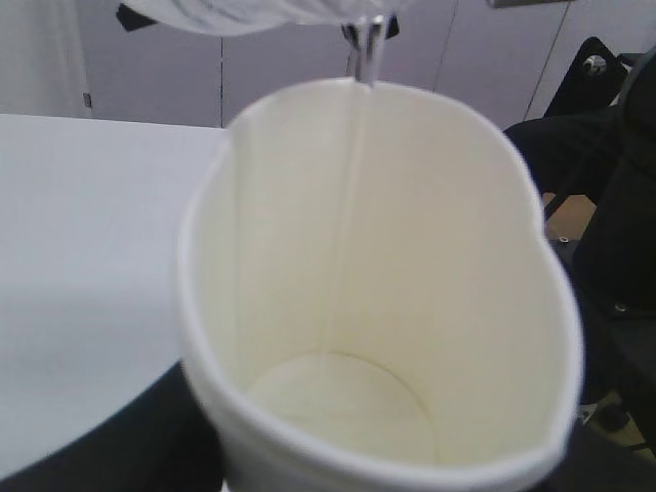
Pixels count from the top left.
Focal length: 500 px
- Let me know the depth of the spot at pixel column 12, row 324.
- It's roughly 11.7 in from the lens.
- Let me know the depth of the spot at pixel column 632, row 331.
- It's roughly 12.2 in from the lens.
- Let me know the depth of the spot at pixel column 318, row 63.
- It's roughly 61.7 in from the lens.
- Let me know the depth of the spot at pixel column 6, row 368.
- It's roughly 10.7 in from the lens.
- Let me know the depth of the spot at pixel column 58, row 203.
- It's roughly 15.6 in from the lens.
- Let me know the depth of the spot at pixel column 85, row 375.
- It's roughly 10.9 in from the lens.
